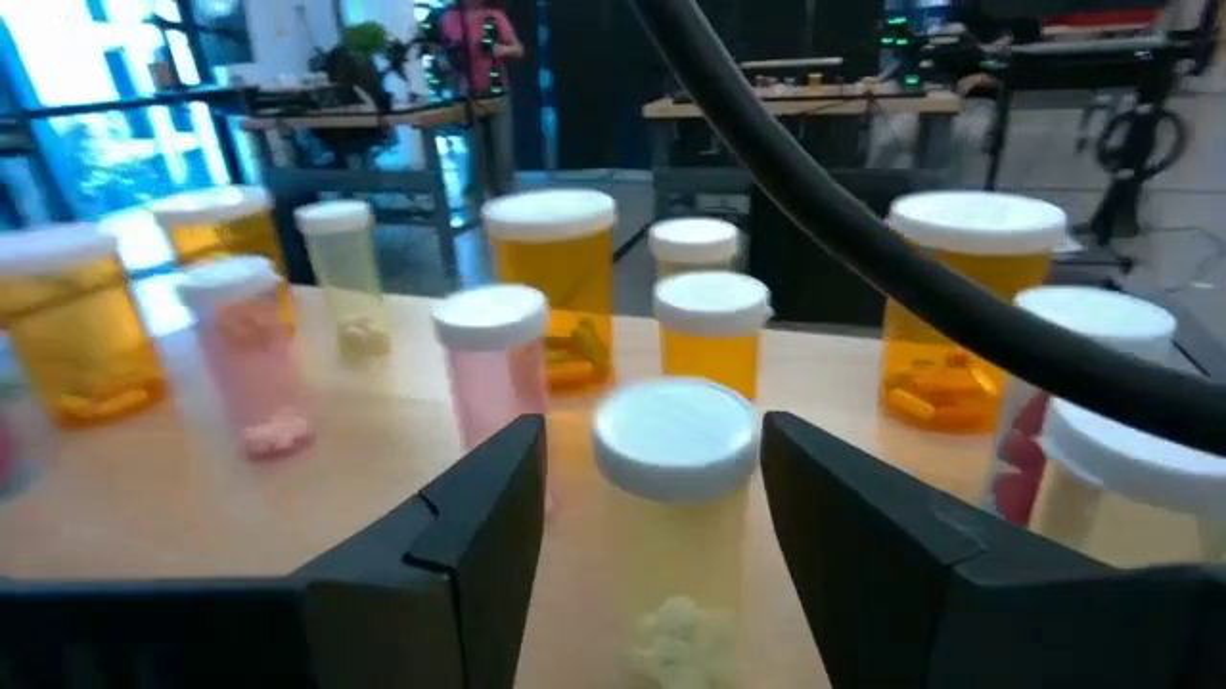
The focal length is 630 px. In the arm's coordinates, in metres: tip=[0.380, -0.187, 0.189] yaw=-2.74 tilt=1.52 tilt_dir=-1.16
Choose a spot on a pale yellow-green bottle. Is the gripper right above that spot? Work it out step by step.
Pale yellow-green bottle: pixel (669, 460)
Where the gripper would land: (667, 448)
Gap right in the picture ~ -0.001 m
Gap up in the picture ~ -0.009 m
Picture right, in the arm's axes = (cos(yaw), sin(yaw)) = (cos(-2.74), sin(-2.74)) = (-0.920, -0.391)
Picture up, in the arm's axes = (-sin(yaw), cos(yaw)) = (0.391, -0.920)
Move = gap right * picture right + gap up * picture up = -0.001 * (-0.920, -0.391) + (-0.009) * (0.391, -0.920) = (-0.003, 0.009) m
Target = tip + move = (0.380, -0.187) + (-0.003, 0.009) = (0.377, -0.178) m
Distance to move = sqrt((-0.003)**2 + 0.009**2) = 0.009 m
Lined up (within 0.02 m)? 0.009 < 0.02, so yes
